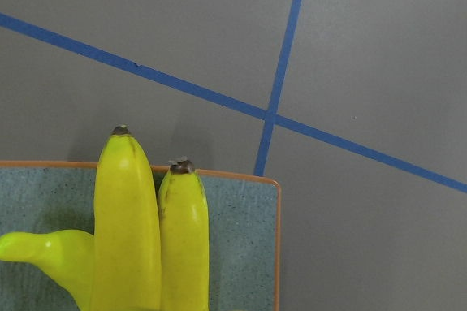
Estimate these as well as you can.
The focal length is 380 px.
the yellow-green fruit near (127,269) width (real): 36 millimeters.
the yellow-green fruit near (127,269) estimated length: 98 millimeters.
